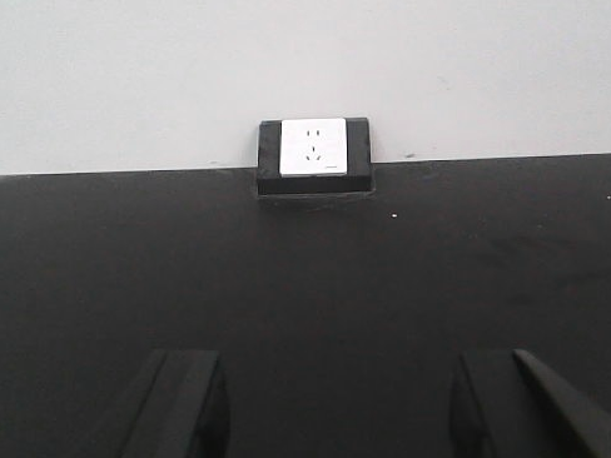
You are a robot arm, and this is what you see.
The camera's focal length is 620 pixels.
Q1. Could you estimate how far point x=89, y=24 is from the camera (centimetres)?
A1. 78.1 cm

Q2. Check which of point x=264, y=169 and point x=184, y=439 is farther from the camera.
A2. point x=264, y=169

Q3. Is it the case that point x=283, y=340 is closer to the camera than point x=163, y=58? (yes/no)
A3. yes

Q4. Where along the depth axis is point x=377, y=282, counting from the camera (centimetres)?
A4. 61.2 cm

